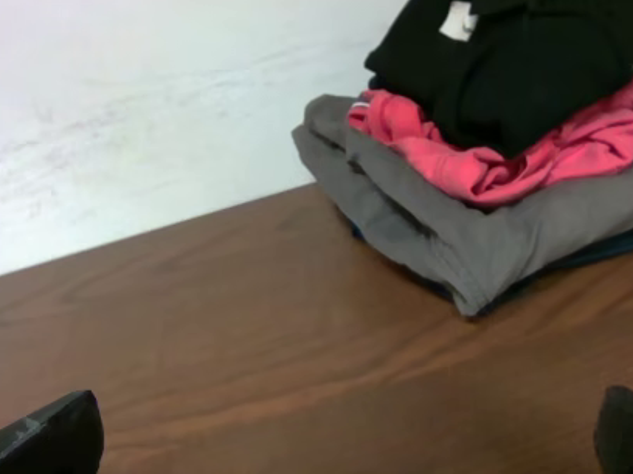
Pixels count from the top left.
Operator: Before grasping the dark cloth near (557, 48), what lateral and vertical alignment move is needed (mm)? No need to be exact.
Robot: 136 millimetres right and 54 millimetres up.
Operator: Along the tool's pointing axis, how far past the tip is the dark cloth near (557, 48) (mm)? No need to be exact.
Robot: About 277 millimetres, forward only.
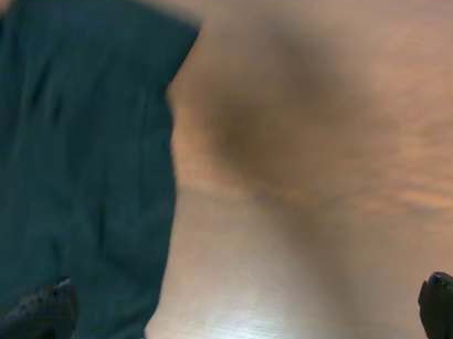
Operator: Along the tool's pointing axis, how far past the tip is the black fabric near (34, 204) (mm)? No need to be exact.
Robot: About 210 millimetres, forward only.
